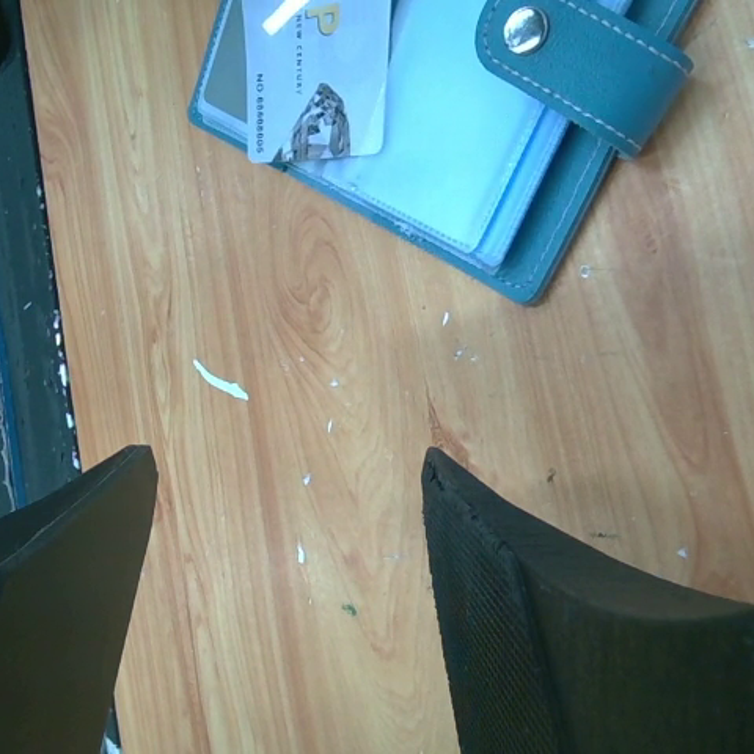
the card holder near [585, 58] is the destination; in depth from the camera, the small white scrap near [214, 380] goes closer
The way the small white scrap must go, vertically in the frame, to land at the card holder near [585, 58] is up.
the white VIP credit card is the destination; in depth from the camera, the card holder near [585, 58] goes farther
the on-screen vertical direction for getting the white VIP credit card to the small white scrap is down
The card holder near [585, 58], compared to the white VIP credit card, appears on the right side in the image.
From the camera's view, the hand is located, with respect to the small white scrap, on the right.
